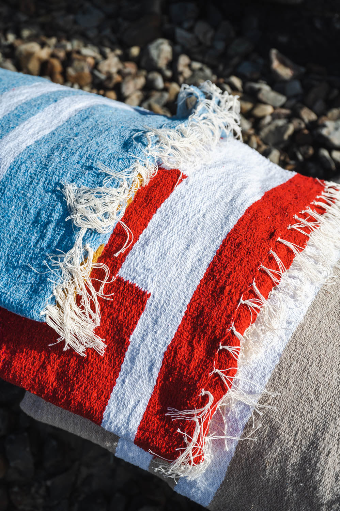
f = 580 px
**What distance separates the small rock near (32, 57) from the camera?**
Estimated at 0.904 meters.

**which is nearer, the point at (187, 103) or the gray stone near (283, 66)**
Closer: the point at (187, 103)

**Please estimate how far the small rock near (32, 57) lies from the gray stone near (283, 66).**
~0.391 meters

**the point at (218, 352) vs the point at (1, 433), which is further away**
The point at (1, 433) is further away.

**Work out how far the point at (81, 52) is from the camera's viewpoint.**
The camera is 0.927 meters from the point at (81, 52).

